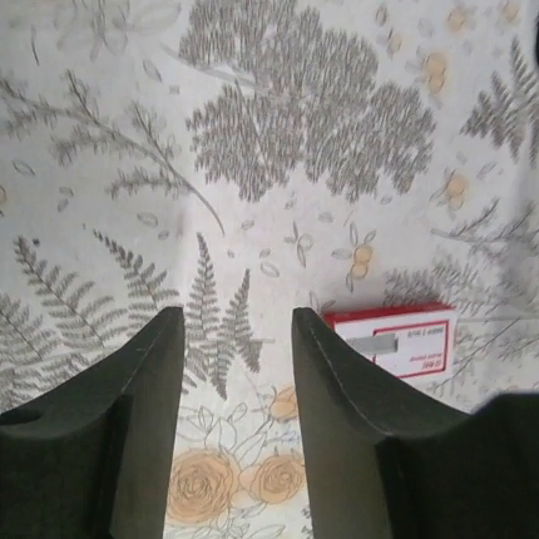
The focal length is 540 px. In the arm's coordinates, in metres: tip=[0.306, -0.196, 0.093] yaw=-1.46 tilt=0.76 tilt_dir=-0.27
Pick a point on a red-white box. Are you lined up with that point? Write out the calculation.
Red-white box: pixel (399, 335)
Where the gripper would land if it went straight down: (174, 254)
Gap right in the picture ≈ 0.105 m
Gap up in the picture ≈ -0.043 m
Picture right, in the arm's axes = (cos(yaw), sin(yaw)) = (cos(-1.46), sin(-1.46)) = (0.111, -0.994)
Picture up, in the arm's axes = (-sin(yaw), cos(yaw)) = (0.994, 0.111)
Move = gap right × picture right + gap up × picture up = 0.105 × (0.111, -0.994) + (-0.043) × (0.994, 0.111) = (-0.031, -0.109) m
Goal = tip + move = (0.306, -0.196) + (-0.031, -0.109) = (0.275, -0.305) m
Length of the move = √((-0.031)² + (-0.109)²) = 0.113 m
Lined up (within 0.02 m)? 0.113 ≥ 0.02, so no
